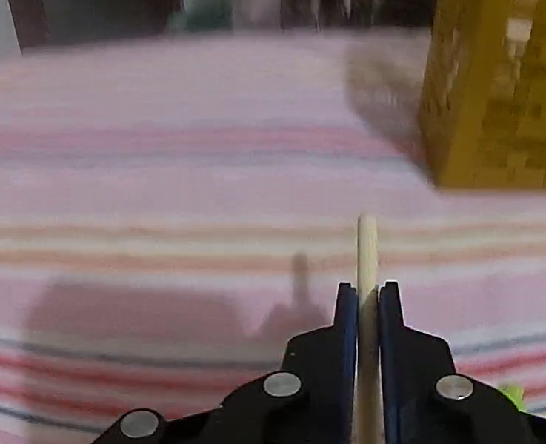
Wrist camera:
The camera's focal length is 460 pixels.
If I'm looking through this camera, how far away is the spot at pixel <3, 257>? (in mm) 202 mm
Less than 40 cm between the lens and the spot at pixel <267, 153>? yes
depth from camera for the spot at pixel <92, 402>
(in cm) 15.6 cm
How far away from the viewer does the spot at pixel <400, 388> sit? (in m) 0.075 m
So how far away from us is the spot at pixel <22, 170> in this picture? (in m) 0.246 m
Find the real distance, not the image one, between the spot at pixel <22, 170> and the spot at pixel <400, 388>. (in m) 0.251 m
